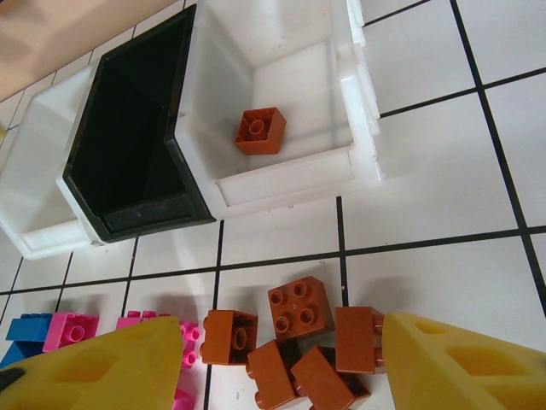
To aim at the white container located at 287,55, where should the TCP go, across and up or down?
10 millimetres to the right / 61 millimetres up

Before grasping the blue brick located at 31,328, does the gripper need to go left? Return a boolean.
True

tool tip to the black container located at 128,174, distance please
273 millimetres

